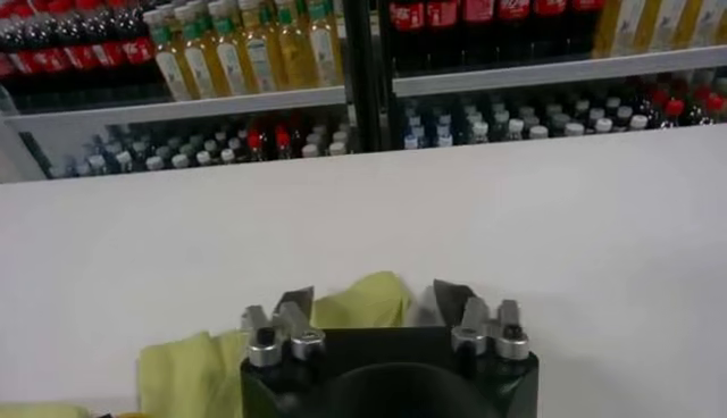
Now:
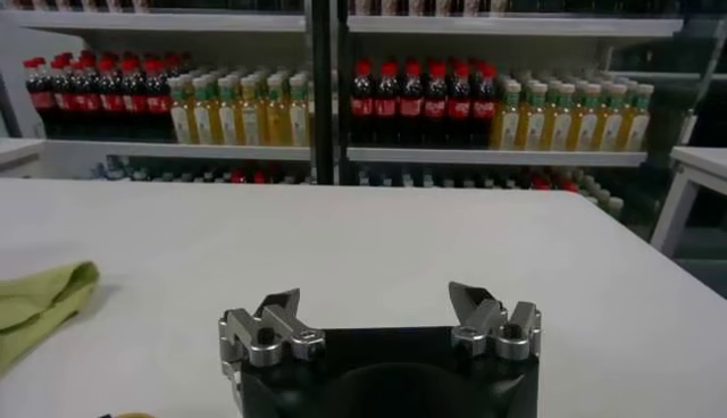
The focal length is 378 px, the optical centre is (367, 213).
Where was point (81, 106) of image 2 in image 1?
[45, 66]
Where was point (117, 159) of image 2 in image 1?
[115, 128]
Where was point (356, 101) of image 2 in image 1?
[400, 10]
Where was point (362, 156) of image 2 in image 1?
[413, 89]
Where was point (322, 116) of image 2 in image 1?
[354, 37]
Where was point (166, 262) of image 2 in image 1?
[110, 382]
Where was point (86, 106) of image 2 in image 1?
[51, 65]
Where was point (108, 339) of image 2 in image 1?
out of view
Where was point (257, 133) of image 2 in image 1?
[271, 74]
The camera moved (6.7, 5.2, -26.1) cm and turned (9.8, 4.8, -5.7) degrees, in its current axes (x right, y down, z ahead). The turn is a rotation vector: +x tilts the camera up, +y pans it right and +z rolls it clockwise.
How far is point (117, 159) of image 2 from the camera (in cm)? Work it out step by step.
Same point in image 1: (115, 128)
Lens distortion: small
Without the rotation = (115, 128) rotated by (-9.8, -4.8, 5.7) degrees = (82, 164)
Shift in x = 82 - 117 = -35 px
Pixels from centre = 82 - 367 = -285 px
Depth = (focal length * move right - pixels from centre * move ahead) / shift = (378 * 6.7 - (-285) * (-26.1)) / (-35) = (2532.6 - 7438.5) / (-35) = -4905.9 / (-35) = 140.2 cm
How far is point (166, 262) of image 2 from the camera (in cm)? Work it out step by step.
Same point in image 1: (110, 382)
Lens distortion: small
Without the rotation = (110, 382) rotated by (-9.8, -4.8, 5.7) degrees = (10, 449)
Shift in y = 449 - 262 = 187 px
Pixels from centre = 449 - 213 = 236 px
Depth = (focal length * move down - pixels from centre * move ahead) / shift = (378 * 5.2 - 236 * (-26.1)) / 187 = (1965.6 - (-6159.6)) / 187 = 8125.2 / 187 = 43.5 cm
